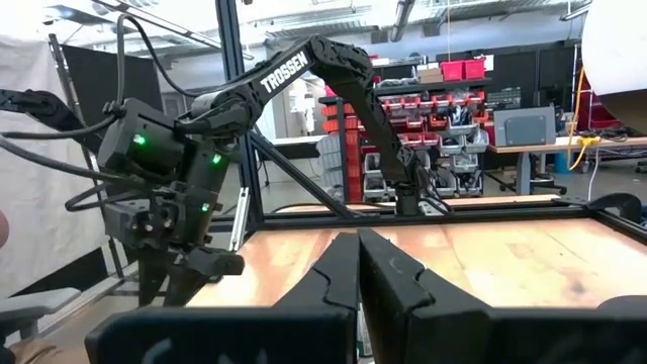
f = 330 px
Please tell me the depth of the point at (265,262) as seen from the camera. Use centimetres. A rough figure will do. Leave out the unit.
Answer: 60
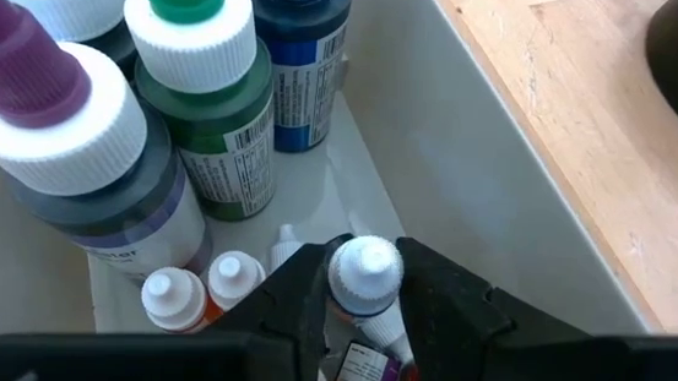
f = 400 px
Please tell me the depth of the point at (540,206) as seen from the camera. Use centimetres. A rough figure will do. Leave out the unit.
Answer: 10
